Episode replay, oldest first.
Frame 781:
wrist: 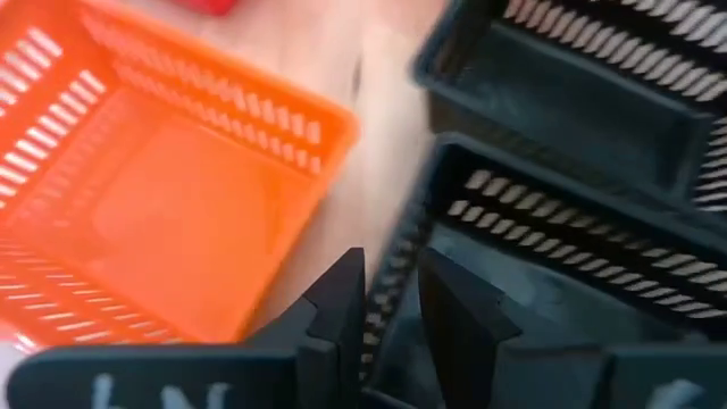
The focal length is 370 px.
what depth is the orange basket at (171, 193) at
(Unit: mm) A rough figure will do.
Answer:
186
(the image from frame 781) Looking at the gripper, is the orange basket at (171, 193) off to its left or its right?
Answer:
left
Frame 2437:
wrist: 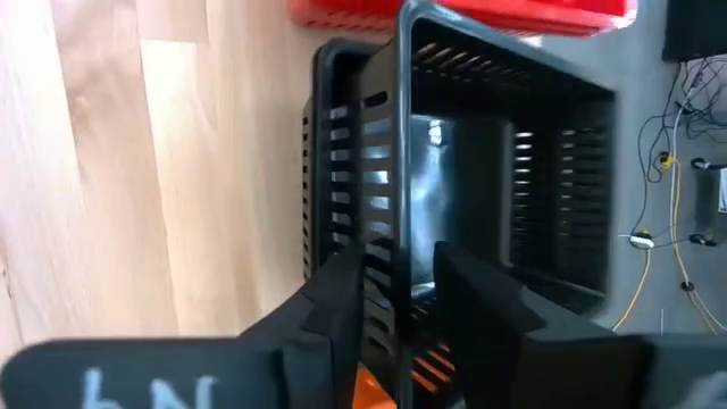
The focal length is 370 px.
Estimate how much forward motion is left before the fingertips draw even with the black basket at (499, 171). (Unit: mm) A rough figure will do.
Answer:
183
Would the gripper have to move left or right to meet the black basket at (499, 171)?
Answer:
right
